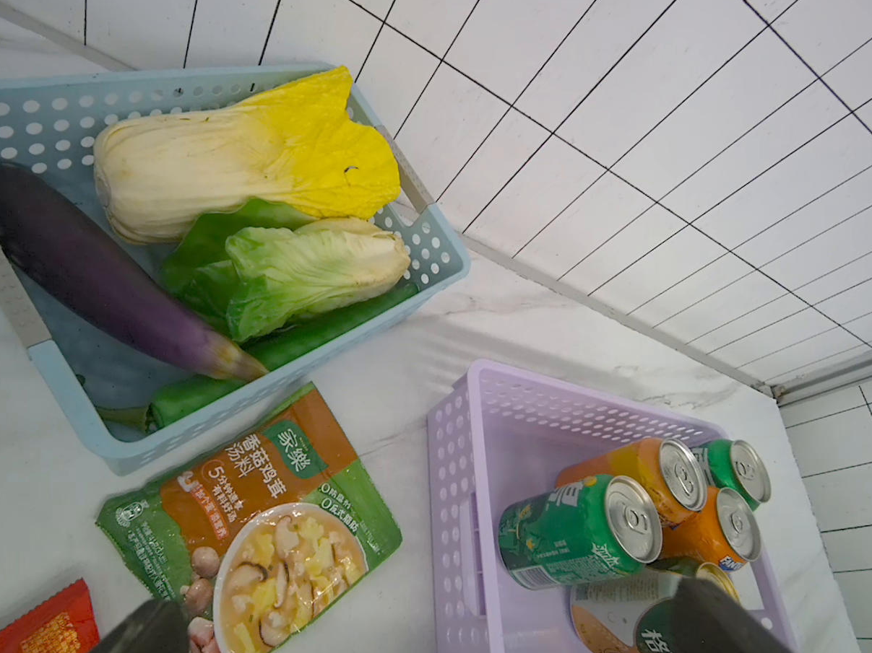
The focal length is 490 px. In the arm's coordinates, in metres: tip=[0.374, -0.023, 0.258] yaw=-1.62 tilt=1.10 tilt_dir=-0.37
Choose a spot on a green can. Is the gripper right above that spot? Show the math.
Green can: pixel (581, 534)
Going straight down, the gripper lands at: (176, 640)
Offset right in the picture ≈ 0.232 m
Offset up in the picture ≈ 0.059 m
Picture right, in the arm's axes = (cos(yaw), sin(yaw)) = (cos(-1.62), sin(-1.62)) = (-0.049, -0.999)
Picture up, in the arm's axes = (-sin(yaw), cos(yaw)) = (0.999, -0.049)
Move = offset right * picture right + offset up * picture up = 0.232 * (-0.049, -0.999) + 0.059 * (0.999, -0.049) = (0.048, -0.235) m
Goal = tip + move = (0.374, -0.023) + (0.048, -0.235) = (0.422, -0.258) m
Distance to move = sqrt(0.048^2 + (-0.235)^2) = 0.240 m
Lined up (within 0.02 m)? 0.240 >= 0.02, so no
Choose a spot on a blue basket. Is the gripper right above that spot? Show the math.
Blue basket: pixel (32, 123)
Going straight down, the gripper lands at: (176, 640)
Offset right in the picture ≈ -0.144 m
Offset up in the picture ≈ 0.245 m
Picture right, in the arm's axes = (cos(yaw), sin(yaw)) = (cos(-1.62), sin(-1.62)) = (-0.049, -0.999)
Picture up, in the arm's axes = (-sin(yaw), cos(yaw)) = (0.999, -0.049)
Move = offset right * picture right + offset up * picture up = -0.144 * (-0.049, -0.999) + 0.245 * (0.999, -0.049) = (0.252, 0.132) m
Goal = tip + move = (0.374, -0.023) + (0.252, 0.132) = (0.626, 0.109) m
Distance to move = sqrt(0.252^2 + 0.132^2) = 0.284 m
Lined up (within 0.02 m)? 0.284 >= 0.02, so no
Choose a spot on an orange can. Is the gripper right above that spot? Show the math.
Orange can: pixel (658, 462)
Going straight down, the gripper lands at: (176, 640)
Offset right in the picture ≈ 0.312 m
Offset up in the picture ≈ 0.113 m
Picture right, in the arm's axes = (cos(yaw), sin(yaw)) = (cos(-1.62), sin(-1.62)) = (-0.049, -0.999)
Picture up, in the arm's axes = (-sin(yaw), cos(yaw)) = (0.999, -0.049)
Move = offset right * picture right + offset up * picture up = 0.312 * (-0.049, -0.999) + 0.113 * (0.999, -0.049) = (0.098, -0.317) m
Goal = tip + move = (0.374, -0.023) + (0.098, -0.317) = (0.472, -0.340) m
Distance to move = sqrt(0.098^2 + (-0.317)^2) = 0.332 m
Lined up (within 0.02 m)? 0.332 >= 0.02, so no
